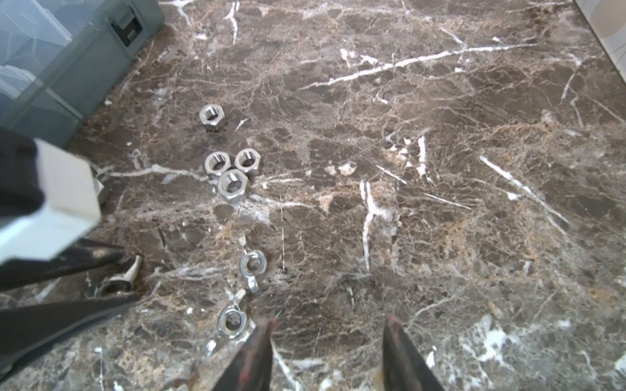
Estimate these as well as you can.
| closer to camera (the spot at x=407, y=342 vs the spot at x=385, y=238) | spot at x=407, y=342 |
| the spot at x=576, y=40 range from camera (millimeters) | 283 |
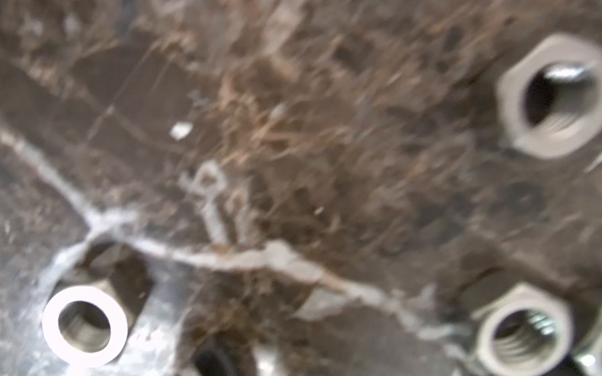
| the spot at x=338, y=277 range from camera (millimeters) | 99 |
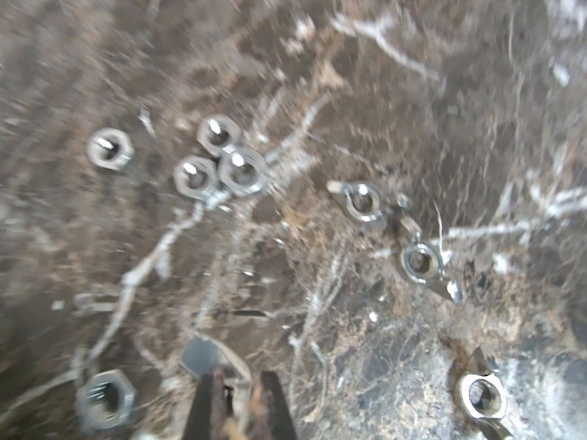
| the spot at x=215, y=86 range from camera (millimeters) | 216 |
